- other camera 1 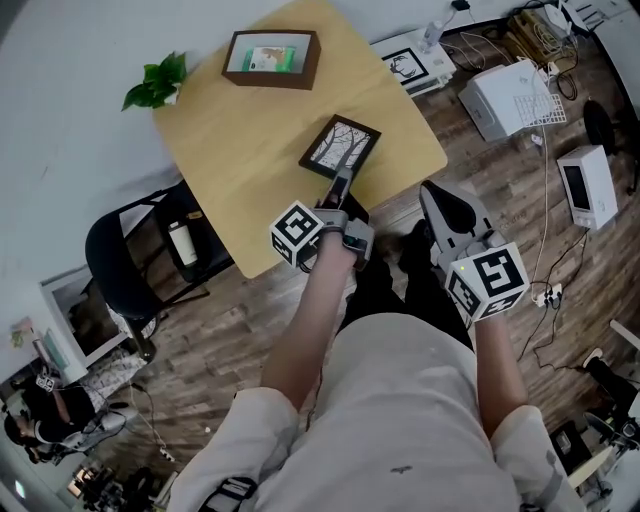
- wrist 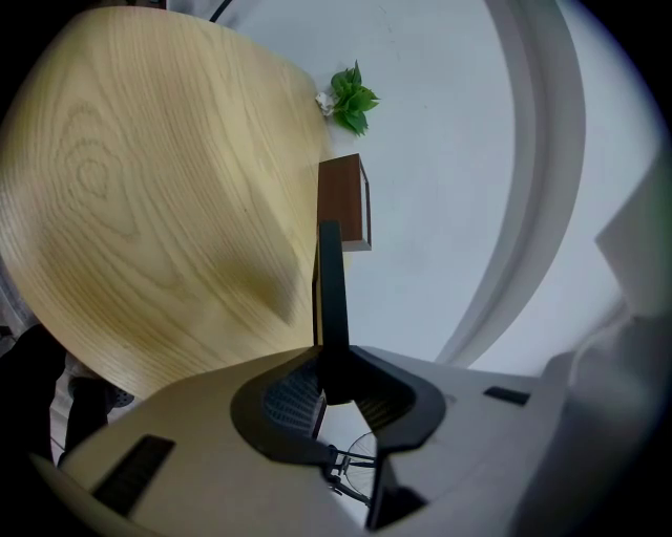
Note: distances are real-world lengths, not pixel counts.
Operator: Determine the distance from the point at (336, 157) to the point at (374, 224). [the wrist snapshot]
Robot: approx. 27.8 cm
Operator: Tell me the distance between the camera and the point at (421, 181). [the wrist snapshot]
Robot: approx. 44.3 cm
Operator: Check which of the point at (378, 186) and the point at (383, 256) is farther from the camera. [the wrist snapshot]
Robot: the point at (383, 256)
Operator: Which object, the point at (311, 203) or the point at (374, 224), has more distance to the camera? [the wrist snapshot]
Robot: the point at (374, 224)
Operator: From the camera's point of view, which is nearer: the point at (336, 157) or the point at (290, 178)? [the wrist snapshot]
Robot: the point at (290, 178)
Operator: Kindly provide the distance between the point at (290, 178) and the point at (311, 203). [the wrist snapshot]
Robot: approx. 7.6 cm
